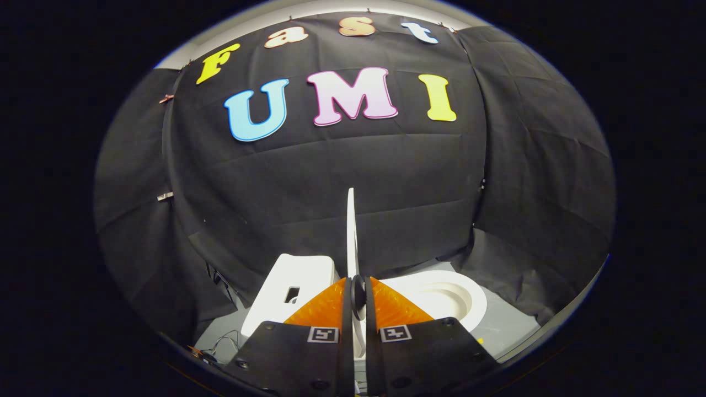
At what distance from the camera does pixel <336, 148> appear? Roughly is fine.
0.78 meters
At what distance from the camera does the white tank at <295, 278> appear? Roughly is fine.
0.46 meters
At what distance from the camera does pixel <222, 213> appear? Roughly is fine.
0.82 meters
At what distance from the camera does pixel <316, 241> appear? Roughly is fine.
0.97 meters
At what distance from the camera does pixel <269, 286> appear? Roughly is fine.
0.41 meters
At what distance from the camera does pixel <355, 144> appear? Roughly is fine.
0.78 meters
